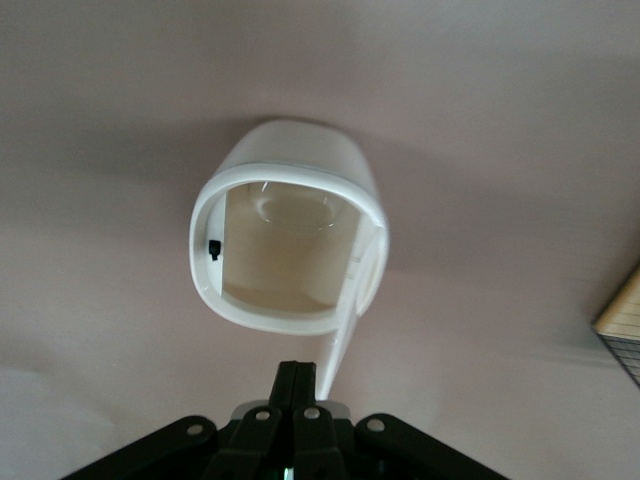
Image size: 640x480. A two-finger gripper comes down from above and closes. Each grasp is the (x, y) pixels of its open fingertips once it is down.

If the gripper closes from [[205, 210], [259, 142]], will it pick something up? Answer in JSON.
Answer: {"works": false, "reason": "too_narrow"}

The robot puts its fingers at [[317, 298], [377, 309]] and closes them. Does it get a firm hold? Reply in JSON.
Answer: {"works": false, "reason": "finger_hits_object"}

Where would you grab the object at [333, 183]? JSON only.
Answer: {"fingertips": [[185, 223], [252, 233]]}

